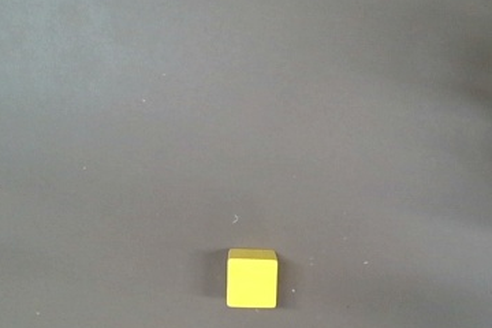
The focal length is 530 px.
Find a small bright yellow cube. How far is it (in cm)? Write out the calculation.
Position in the image: (250, 289)
Edges: (252, 250), (252, 306)
Size in pixels = 306 - 250 = 56 px
Physical size ≈ 5.6 cm
Distance = focal length * physical size / size in pixels = 530 * 5.6 / 56 = 53.0 cm
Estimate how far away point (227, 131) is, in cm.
55.6
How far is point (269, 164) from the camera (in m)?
0.559
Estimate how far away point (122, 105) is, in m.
0.553
